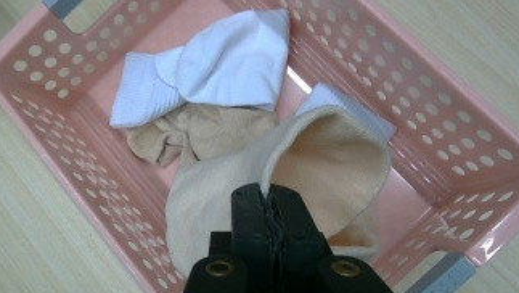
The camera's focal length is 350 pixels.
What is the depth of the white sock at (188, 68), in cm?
28.7
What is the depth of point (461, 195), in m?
0.238
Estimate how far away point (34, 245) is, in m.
0.303
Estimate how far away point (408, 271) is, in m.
0.212
